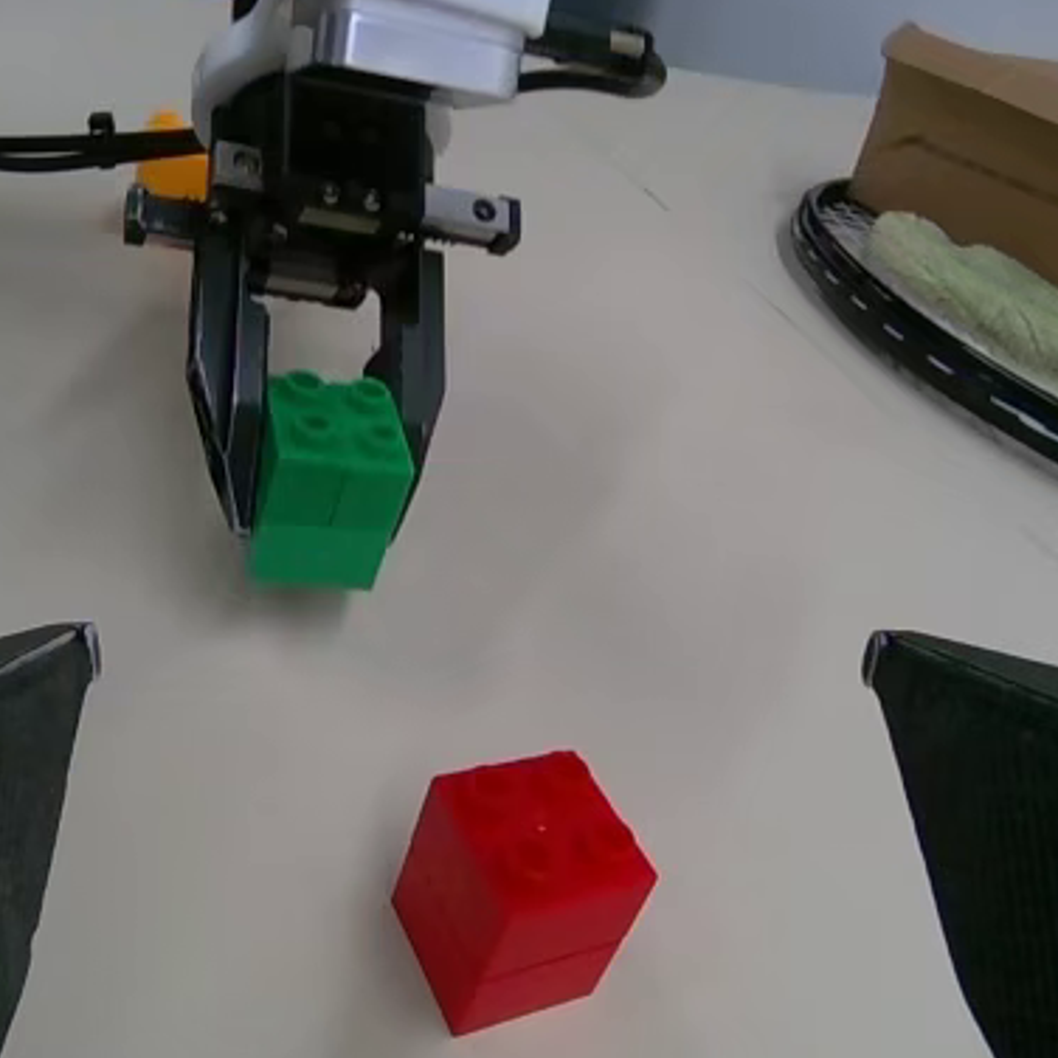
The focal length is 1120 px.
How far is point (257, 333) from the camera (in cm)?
24.8
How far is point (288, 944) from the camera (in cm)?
20.0
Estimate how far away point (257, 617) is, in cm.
26.1
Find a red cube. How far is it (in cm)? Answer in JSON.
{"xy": [521, 890], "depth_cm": 17.1}
